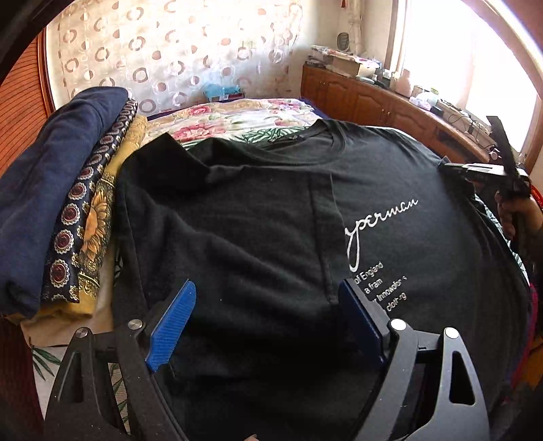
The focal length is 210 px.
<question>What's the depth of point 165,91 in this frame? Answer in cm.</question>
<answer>Approximately 134.6 centimetres.</answer>
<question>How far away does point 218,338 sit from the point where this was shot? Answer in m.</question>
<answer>Approximately 0.105 metres.</answer>
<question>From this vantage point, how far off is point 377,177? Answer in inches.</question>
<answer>Approximately 8.7 inches.</answer>
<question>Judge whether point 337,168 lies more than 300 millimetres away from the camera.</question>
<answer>No.</answer>
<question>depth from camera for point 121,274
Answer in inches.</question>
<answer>Approximately 4.7 inches.</answer>
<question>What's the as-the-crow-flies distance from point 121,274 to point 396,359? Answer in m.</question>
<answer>Approximately 0.162 metres.</answer>
